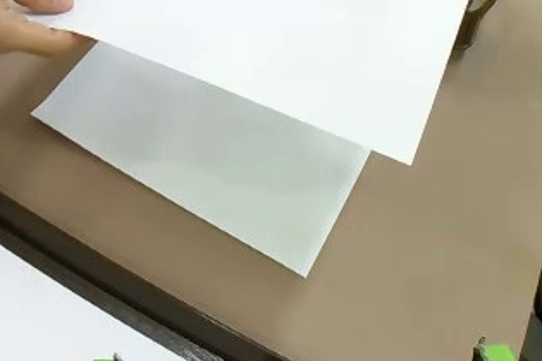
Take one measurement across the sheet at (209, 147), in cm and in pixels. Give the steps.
Real span ≈ 29.5 cm
Edges: (69, 75), (337, 214)
Apparent span = √((337 − 69)² + (214 − 75)²) = 302 px
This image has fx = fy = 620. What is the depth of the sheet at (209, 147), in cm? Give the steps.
Distance = focal length × real span / apparent span = 620 × 29.5 / 302 = 60.6 cm
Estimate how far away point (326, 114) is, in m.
0.443
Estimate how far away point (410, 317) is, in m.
0.553
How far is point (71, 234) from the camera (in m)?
0.516
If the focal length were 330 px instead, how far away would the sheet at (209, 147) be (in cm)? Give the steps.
Distance = focal length × real span / apparent span = 330 × 29.5 / 302 = 32.2 cm
